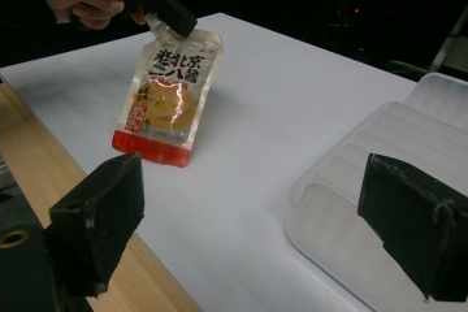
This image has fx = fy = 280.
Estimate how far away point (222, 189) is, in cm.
29.0
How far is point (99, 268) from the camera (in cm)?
6.6
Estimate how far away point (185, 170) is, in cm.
30.7
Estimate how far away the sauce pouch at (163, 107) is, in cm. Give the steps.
Physical span ≈ 14.7 cm
Endpoints: (148, 158), (184, 37)
Span in pixels = sqrt((184 - 148)^2 + (158 - 37)^2) = 126 px
Depth = focal length * physical span / span in pixels = 280 * 14.7 / 126 = 32.7 cm
